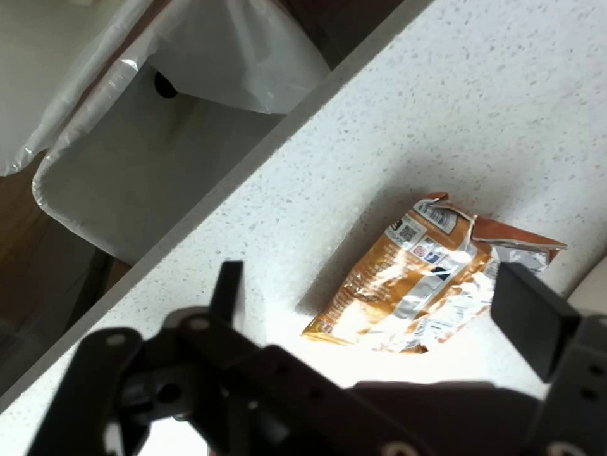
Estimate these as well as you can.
Note to self: check how much farther the surface at column 112, row 297 is from the camera than the surface at column 583, row 36.
Roughly 0.084 metres
Nearer to camera: the surface at column 19, row 258, or the surface at column 419, row 82?
The surface at column 419, row 82
Which is further into the scene, the surface at column 246, row 316 or the surface at column 416, row 105?
The surface at column 246, row 316
Please report the distance between the lens and the surface at column 332, row 181.
Roughly 0.357 metres
Measure the surface at column 419, row 82 to the surface at column 332, row 181, straight line.
Roughly 0.092 metres
